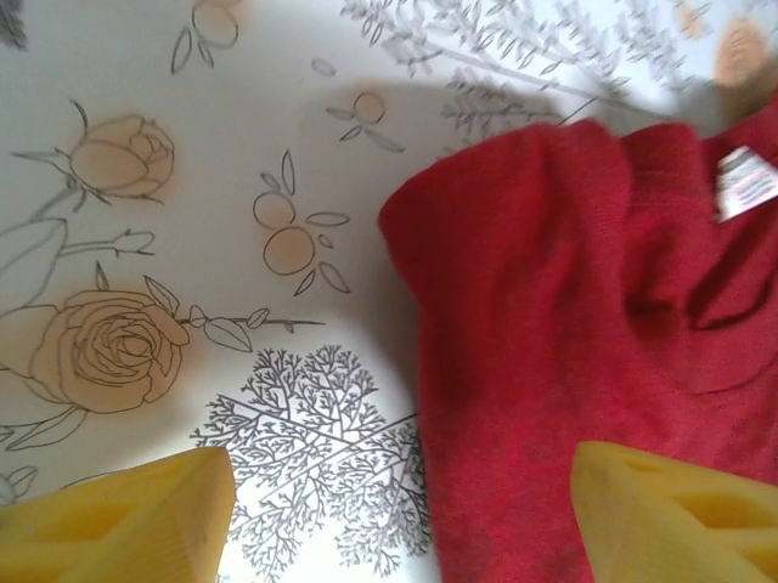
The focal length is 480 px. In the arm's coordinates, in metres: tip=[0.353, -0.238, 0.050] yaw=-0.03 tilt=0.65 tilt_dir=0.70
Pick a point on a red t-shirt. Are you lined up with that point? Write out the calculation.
Red t-shirt: pixel (592, 306)
Where the gripper would land if lowered vertically: (338, 421)
Offset right in the image ≈ 0.054 m
Offset up in the image ≈ 0.030 m
Image right, in the arm's axes = (cos(yaw), sin(yaw)) = (cos(-0.03), sin(-0.03)) = (1.000, -0.030)
Image up, in the arm's axes = (-sin(yaw), cos(yaw)) = (0.030, 1.000)
Move = offset right × image right + offset up × image up = 0.054 × (1.000, -0.030) + 0.030 × (0.030, 1.000) = (0.055, 0.028) m
New position = tip + move = (0.353, -0.238) + (0.055, 0.028) = (0.408, -0.210) m
Length of the move = √(0.055² + 0.028²) = 0.062 m
Lined up (within 0.02 m)? 0.062 ≥ 0.02, so no
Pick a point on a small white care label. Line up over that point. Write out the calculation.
Small white care label: pixel (747, 176)
Where the gripper would land if lowered vertically: (338, 421)
Offset right in the image ≈ 0.133 m
Offset up in the image ≈ 0.069 m
Image right, in the arm's axes = (cos(yaw), sin(yaw)) = (cos(-0.03), sin(-0.03)) = (1.000, -0.030)
Image up, in the arm's axes = (-sin(yaw), cos(yaw)) = (0.030, 1.000)
Move = offset right × image right + offset up × image up = 0.133 × (1.000, -0.030) + 0.069 × (0.030, 1.000) = (0.135, 0.065) m
New position = tip + move = (0.353, -0.238) + (0.135, 0.065) = (0.488, -0.173) m
Length of the move = √(0.135² + 0.065²) = 0.150 m
Lined up to begin with (within 0.02 m)? 0.150 ≥ 0.02, so no
